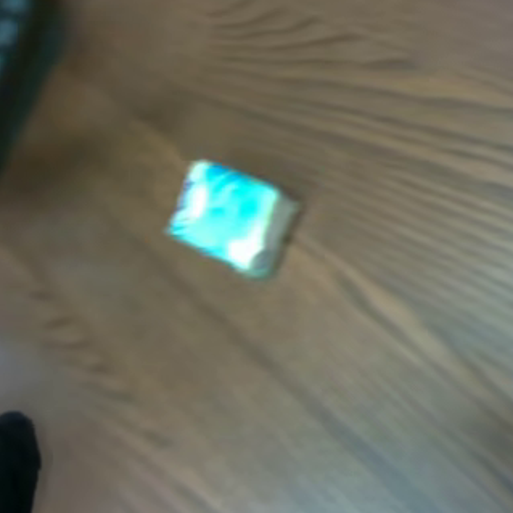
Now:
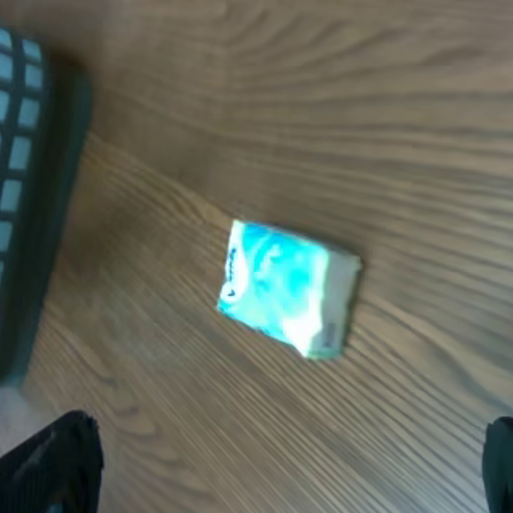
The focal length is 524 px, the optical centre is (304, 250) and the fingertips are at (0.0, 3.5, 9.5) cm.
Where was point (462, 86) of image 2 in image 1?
[395, 87]
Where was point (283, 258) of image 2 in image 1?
[239, 191]
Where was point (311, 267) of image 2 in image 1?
[260, 201]
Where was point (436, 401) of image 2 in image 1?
[341, 319]
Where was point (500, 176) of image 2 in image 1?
[413, 157]
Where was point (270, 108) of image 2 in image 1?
[241, 76]
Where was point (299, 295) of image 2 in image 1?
[247, 222]
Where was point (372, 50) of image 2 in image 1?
[333, 47]
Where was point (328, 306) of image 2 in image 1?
[269, 234]
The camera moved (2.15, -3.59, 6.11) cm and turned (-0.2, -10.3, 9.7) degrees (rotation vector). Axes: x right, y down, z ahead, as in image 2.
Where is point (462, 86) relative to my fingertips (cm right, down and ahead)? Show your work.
Same point in image 1: (395, 87)
Lens distortion: small
Corrected for the turn = (395, 87) rotated by (0.2, 10.3, -9.7) degrees = (465, 56)
Parallax in y = 56 - 86 = -30 px
Pixels from centre = 56 - 250 = -194 px
Depth = (focal length * move down - pixels from centre * move ahead) / parallax = (524 * (-3.59) - (-194) * 6.11) / (-30) = (-1881.16 - (-1185.34)) / (-30) = -695.82 / (-30) = 23.2 cm
Right of the camera = (x - centre x) * depth / focal length = (462 - 304) * 23.2 / 524 = 7.0 cm
Down from the camera = (y - centre y) * depth / focal length = (86 - 250) * 23.2 / 524 = -7.3 cm
Offset = (right, down, depth) - fingertips = (7.0, -7.3, 23.2) - (0.0, 3.5, 9.5) = (7.0, -10.8, 13.7) cm
If I closed now, would that point be between the fingertips? no
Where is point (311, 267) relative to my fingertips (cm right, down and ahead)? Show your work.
Same point in image 1: (260, 201)
Lens distortion: small
Corrected for the turn = (260, 201) rotated by (0.2, 10.3, -9.7) degrees = (346, 199)
Parallax in y = 199 - 267 = -68 px
Pixels from centre = 199 - 250 = -51 px
Depth = (focal length * move down - pixels from centre * move ahead) / parallax = (524 * (-3.59) - (-51) * 6.11) / (-68) = (-1881.16 - (-311.61)) / (-68) = -1569.55 / (-68) = 23.1 cm
Right of the camera = (x - centre x) * depth / focal length = (311 - 304) * 23.1 / 524 = 0.3 cm
Down from the camera = (y - centre y) * depth / focal length = (267 - 250) * 23.1 / 524 = 0.7 cm
Offset = (right, down, depth) - fingertips = (0.3, 0.7, 23.1) - (0.0, 3.5, 9.5) = (0.3, -2.8, 13.6) cm
If I closed now, would that point be between the fingertips? no
